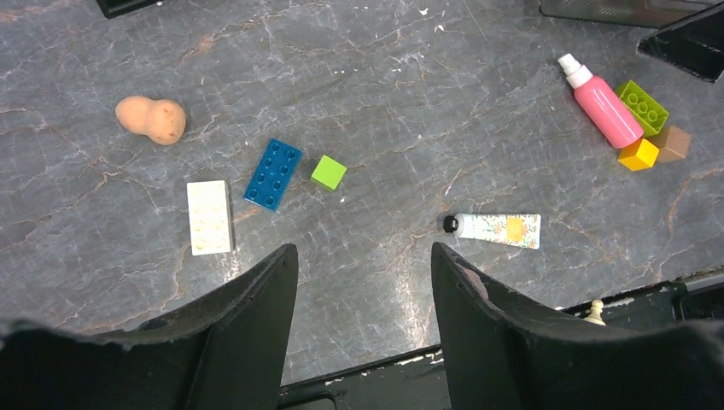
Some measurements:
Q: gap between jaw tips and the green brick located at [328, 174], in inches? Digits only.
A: 7.8
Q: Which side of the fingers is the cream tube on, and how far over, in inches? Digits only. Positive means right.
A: 6.1
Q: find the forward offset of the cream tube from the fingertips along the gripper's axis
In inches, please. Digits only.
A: 5.7
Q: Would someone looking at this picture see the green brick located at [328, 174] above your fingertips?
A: yes
